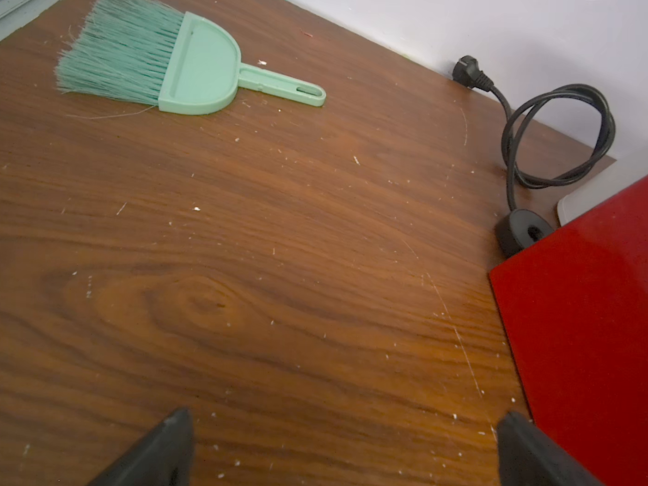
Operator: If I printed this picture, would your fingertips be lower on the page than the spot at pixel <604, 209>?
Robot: Yes.
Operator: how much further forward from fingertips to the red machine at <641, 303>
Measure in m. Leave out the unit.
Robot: 0.072
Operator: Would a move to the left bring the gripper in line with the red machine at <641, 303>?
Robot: No.
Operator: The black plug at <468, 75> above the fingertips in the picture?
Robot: Yes.
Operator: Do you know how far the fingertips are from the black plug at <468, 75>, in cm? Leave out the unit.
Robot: 44.4
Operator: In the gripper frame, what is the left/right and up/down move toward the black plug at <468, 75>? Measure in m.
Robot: right: 0.175; up: 0.071
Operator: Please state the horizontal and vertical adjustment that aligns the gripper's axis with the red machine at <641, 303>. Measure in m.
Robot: right: 0.165; down: 0.022
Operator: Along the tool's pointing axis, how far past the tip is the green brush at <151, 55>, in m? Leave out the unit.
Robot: 0.224
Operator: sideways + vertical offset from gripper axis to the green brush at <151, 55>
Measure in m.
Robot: left: 0.154; up: 0.092
